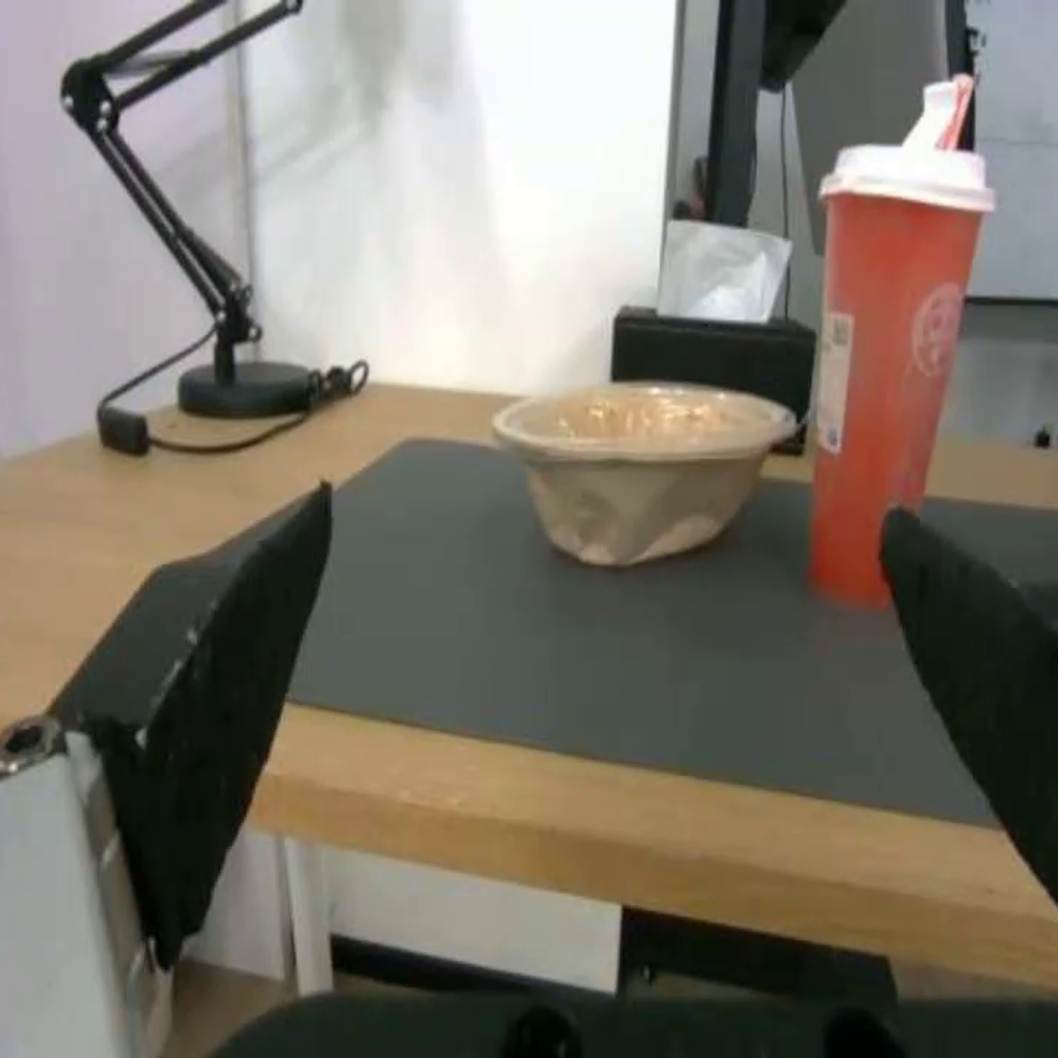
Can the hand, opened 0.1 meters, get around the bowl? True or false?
false
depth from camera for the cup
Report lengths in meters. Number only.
0.359
